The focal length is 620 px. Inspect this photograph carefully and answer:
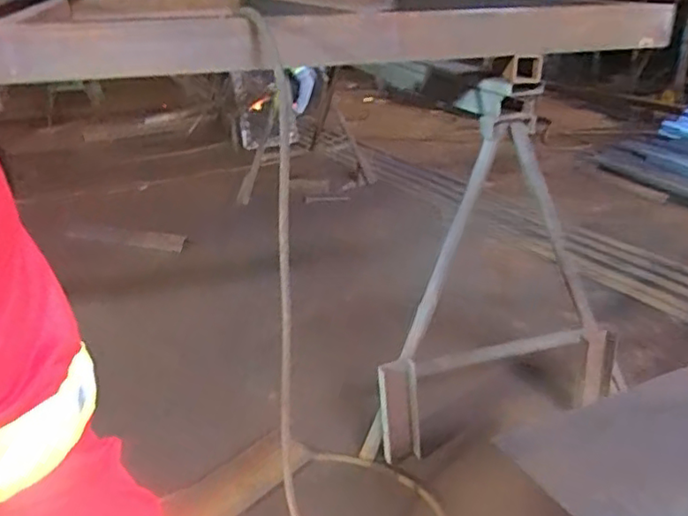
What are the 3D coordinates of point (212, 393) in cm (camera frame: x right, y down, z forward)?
(-38.2, 39.4, 179.9)

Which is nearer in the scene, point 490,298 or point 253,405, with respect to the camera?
point 253,405

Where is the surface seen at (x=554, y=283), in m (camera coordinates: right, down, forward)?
(0.736, 0.089, 2.183)

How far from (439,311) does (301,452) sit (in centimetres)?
95.0

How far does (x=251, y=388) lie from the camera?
5.882ft

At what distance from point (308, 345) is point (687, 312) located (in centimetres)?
141.6

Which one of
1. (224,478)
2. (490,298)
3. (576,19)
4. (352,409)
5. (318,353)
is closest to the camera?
(576,19)

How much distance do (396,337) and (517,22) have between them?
1200mm

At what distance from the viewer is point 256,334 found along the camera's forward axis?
197.3cm

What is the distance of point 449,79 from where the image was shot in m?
1.486

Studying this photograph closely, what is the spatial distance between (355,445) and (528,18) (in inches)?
41.09

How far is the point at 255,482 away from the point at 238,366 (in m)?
0.574

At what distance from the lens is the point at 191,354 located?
6.431 ft

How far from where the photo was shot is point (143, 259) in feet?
8.338

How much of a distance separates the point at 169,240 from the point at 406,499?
163.0 cm

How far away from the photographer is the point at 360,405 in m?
1.668

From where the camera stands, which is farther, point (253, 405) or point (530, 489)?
point (253, 405)

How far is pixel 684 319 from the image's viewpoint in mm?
2299

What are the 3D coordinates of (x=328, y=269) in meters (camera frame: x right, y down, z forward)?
(-0.061, 0.048, 2.499)

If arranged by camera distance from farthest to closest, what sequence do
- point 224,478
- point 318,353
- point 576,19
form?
point 318,353 > point 224,478 > point 576,19

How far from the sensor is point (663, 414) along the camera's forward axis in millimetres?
902

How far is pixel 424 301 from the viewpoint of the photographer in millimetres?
1396
